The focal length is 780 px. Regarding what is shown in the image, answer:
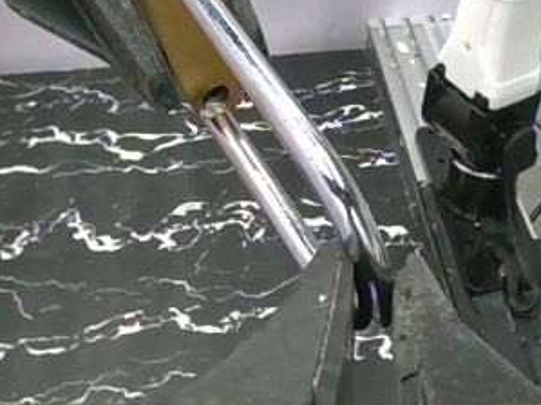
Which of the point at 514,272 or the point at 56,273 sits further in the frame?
the point at 56,273

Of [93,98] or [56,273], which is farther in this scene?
[93,98]

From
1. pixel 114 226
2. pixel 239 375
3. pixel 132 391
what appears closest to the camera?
pixel 239 375

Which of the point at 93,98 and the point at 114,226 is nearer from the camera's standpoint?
the point at 114,226

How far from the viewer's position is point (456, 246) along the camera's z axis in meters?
0.63

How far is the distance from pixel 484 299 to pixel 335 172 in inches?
20.16

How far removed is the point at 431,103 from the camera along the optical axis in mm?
592

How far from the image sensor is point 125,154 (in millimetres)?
748

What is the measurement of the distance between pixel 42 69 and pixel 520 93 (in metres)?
0.51

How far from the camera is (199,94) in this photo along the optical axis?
0.18 metres

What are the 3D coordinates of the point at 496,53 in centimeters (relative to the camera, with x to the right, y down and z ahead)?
(15.6, -10.3, 52.0)

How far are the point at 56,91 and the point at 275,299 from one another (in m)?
0.35

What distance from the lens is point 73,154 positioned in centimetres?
75.1

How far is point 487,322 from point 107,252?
312 millimetres

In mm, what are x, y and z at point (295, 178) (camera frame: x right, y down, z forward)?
(25, -22, 711)

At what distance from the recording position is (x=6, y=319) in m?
0.62

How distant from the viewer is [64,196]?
714 mm

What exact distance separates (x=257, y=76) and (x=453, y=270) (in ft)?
1.66

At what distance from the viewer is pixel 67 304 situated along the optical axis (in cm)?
63.3

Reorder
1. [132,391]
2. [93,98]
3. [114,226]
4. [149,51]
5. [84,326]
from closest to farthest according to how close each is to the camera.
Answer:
[149,51] → [132,391] → [84,326] → [114,226] → [93,98]

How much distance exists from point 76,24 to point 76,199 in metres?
0.51

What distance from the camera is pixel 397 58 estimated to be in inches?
32.79

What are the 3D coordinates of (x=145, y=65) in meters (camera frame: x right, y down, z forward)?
(-0.028, -0.031, 0.183)
